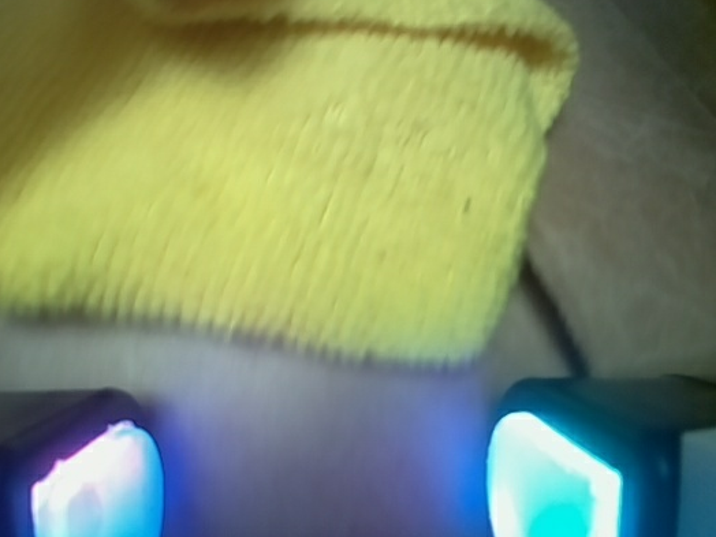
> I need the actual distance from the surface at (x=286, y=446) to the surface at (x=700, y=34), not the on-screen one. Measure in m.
0.110m
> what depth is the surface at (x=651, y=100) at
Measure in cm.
8.3cm
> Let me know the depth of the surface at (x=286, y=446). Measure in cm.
6.1cm
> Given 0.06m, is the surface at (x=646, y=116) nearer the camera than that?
No
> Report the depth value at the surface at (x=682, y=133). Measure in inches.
3.2in
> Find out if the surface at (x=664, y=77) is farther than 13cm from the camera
No
